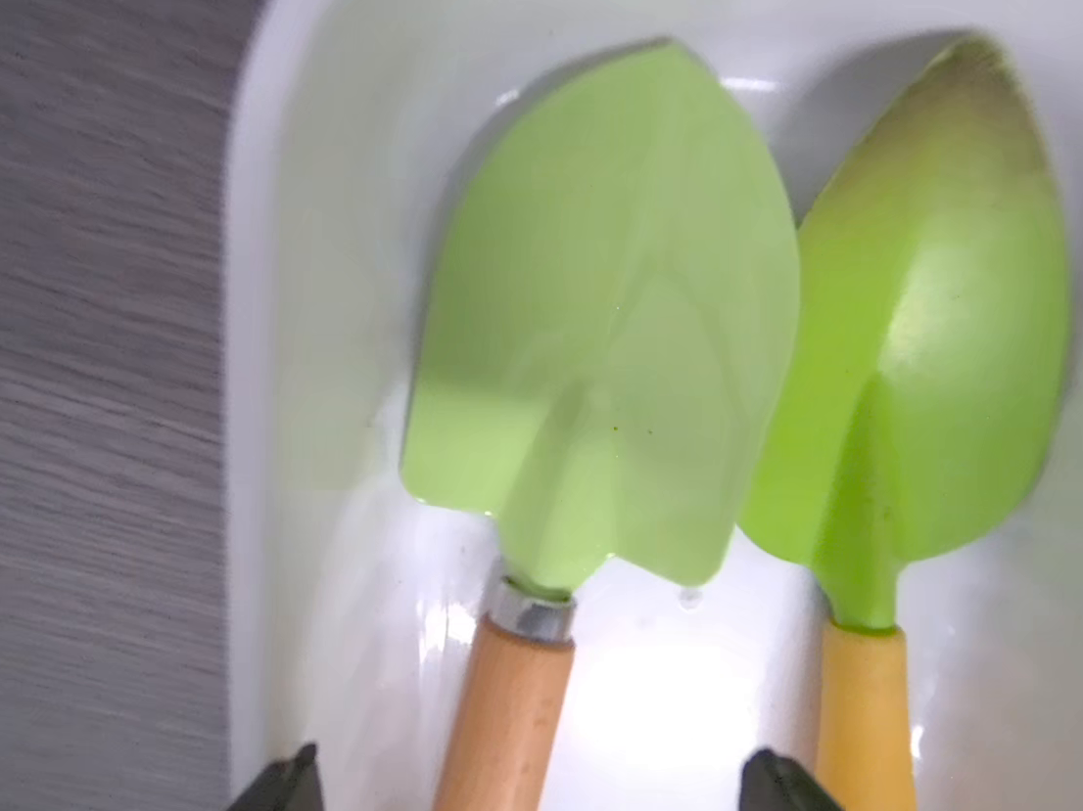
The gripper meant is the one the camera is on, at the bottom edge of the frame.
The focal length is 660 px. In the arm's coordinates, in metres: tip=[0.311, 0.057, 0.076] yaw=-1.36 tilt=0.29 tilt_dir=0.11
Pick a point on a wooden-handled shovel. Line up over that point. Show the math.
Wooden-handled shovel: at (609, 322)
Where the gripper would land: (510, 651)
Error right in the picture ≈ 0.019 m
Error up in the picture ≈ 0.062 m
Picture right, in the arm's axes = (cos(yaw), sin(yaw)) = (cos(-1.36), sin(-1.36)) = (0.209, -0.978)
Picture up, in the arm's axes = (-sin(yaw), cos(yaw)) = (0.978, 0.209)
Move = error right × picture right + error up × picture up = 0.019 × (0.209, -0.978) + 0.062 × (0.978, 0.209) = (0.065, -0.006) m
Target = tip + move = (0.311, 0.057) + (0.065, -0.006) = (0.376, 0.051) m
Distance to move = √(0.065² + (-0.006)²) = 0.065 m
Already lined up (within 0.02 m)? 0.065 ≥ 0.02, so no
